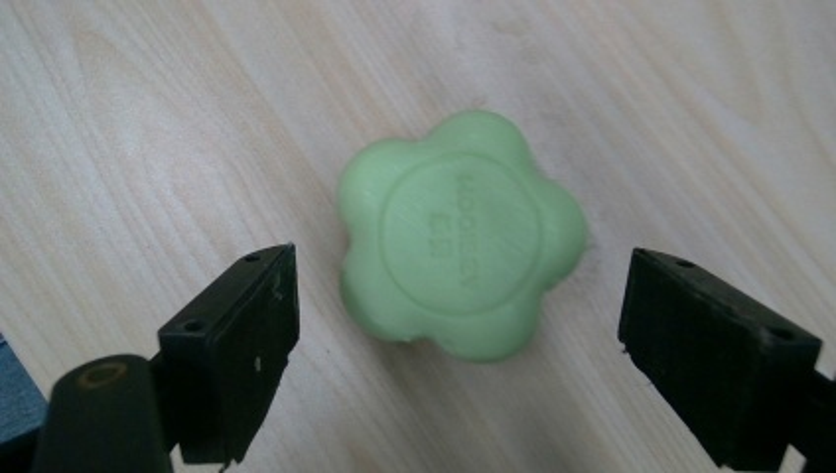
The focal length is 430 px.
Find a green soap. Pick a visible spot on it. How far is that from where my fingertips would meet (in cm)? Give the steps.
Where the fingertips would meet: at (451, 261), depth: about 11.2 cm
Green soap: at (466, 225), depth: about 10.1 cm
Forward = object depth - fingertip depth = 10.1 - 11.2 = -1.1 cm
Right of the fingertips: about 0.3 cm
Down from the fingertips: about -0.9 cm
Total distance = sqrt(forward^2 + right^2 + down^2) = sqrt((-1.1)^2 + 0.3^2 + (-0.9)^2) = 1.5 cm
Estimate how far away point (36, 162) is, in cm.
13.3
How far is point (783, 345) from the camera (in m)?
0.060
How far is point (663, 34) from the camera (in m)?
0.141
